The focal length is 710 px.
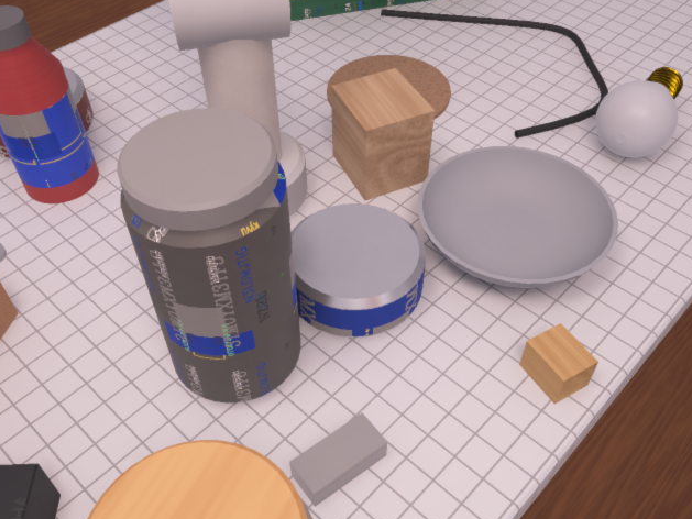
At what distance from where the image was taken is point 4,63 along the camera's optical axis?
0.43m

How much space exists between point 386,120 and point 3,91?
23.8 centimetres

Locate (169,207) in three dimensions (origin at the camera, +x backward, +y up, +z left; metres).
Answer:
(-0.281, 0.021, 0.070)

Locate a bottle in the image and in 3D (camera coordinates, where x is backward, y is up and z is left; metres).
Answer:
(33, 108), at (-0.442, 0.095, 0.196)

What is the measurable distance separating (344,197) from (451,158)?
0.08 m

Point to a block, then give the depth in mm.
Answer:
(338, 459), 352 mm

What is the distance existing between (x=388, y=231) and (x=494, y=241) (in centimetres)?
8.0

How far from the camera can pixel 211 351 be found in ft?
1.14

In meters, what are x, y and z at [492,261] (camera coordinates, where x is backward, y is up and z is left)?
(-0.454, -0.001, -0.093)

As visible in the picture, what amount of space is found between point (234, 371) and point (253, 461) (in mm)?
129

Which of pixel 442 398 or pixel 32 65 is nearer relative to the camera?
pixel 442 398

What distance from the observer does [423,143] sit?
0.48m

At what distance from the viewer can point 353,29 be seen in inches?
25.68

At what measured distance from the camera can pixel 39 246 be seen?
0.47 metres

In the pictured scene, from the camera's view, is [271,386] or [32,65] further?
[32,65]

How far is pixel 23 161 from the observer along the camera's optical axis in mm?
471

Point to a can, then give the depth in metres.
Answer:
(357, 269), 0.408 metres

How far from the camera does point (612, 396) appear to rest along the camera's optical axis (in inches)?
15.84

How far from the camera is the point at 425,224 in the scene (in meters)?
0.44
